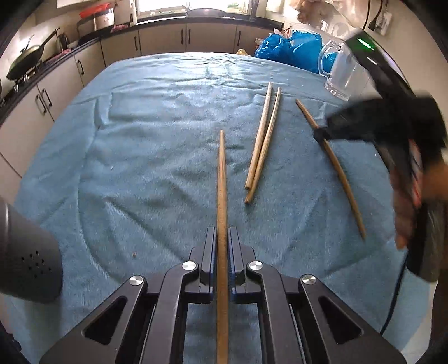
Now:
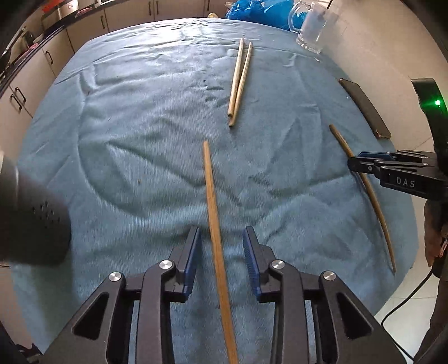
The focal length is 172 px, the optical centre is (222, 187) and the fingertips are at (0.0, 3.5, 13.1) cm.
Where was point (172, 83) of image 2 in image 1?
[187, 133]
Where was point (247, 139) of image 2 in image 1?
[264, 220]
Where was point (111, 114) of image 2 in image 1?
[115, 162]
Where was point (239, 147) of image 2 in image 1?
[253, 230]
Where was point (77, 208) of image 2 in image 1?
[70, 260]
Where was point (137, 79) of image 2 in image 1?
[150, 122]
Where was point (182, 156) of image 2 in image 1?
[186, 234]
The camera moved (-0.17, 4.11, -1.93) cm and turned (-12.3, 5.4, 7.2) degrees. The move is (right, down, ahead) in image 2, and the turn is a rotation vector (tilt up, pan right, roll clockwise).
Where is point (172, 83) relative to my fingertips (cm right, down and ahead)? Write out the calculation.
In image 1: (187, 133)
Lens distortion: too large to triangulate
Estimated depth ≈ 18.0 cm
Right of the camera ≈ -6.3 cm
Down from the camera ≈ -13.0 cm
From the fingertips = (right, down, depth) - fingertips = (-6.3, -13.0, 18.0) - (0.0, 3.5, 13.1) = (-6.3, -16.5, 4.9) cm
Between the fingers? no
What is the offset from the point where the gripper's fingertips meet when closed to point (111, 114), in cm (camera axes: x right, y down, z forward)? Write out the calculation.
In image 1: (115, 162)
Lens distortion: too large to triangulate
Estimated depth ≈ 15.3 cm
Right of the camera ≈ -12.7 cm
Down from the camera ≈ -8.3 cm
From the fingertips = (right, down, depth) - fingertips = (-12.7, -8.3, 15.3) - (0.0, 3.5, 13.1) = (-12.7, -11.8, 2.2) cm
Between the fingers? no
